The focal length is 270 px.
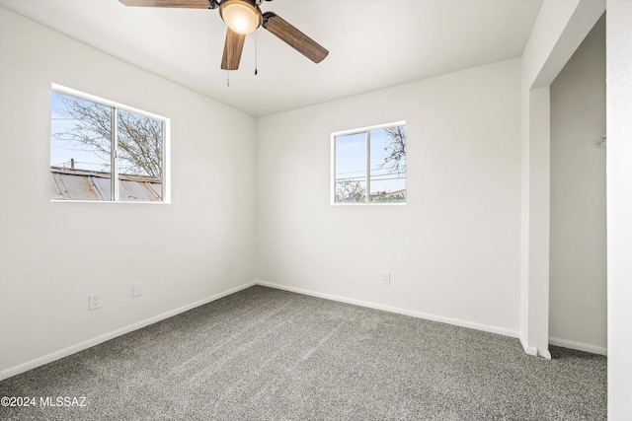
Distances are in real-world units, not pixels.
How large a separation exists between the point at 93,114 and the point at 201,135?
105cm

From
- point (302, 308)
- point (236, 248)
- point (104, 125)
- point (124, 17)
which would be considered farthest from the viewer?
point (236, 248)

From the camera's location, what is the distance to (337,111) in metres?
3.42

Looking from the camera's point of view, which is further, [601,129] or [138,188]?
[138,188]

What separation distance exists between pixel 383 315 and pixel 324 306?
70 cm

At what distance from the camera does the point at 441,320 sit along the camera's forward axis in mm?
2799

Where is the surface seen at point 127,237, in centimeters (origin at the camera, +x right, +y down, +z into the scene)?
(-177, 25, 258)

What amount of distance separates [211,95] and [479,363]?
3770 millimetres

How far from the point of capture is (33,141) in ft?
6.60

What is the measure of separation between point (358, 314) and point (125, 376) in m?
2.11

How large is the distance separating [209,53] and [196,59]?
191 mm

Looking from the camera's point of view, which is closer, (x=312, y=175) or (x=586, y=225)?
(x=586, y=225)

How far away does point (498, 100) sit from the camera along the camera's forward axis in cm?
252

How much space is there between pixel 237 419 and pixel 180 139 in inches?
107

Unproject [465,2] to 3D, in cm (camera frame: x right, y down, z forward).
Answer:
(99, -138, 182)

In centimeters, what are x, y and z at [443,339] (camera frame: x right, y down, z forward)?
(113, 115, 243)

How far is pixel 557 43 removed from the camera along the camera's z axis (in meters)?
1.54

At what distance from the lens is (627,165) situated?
31.3 inches

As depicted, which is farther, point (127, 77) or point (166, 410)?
point (127, 77)

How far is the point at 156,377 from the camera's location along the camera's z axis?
1877 mm

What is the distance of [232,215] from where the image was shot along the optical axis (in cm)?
374

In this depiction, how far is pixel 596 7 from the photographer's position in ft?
4.06

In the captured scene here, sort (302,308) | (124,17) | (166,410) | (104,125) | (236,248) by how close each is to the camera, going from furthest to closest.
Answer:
(236,248) → (302,308) → (104,125) → (124,17) → (166,410)
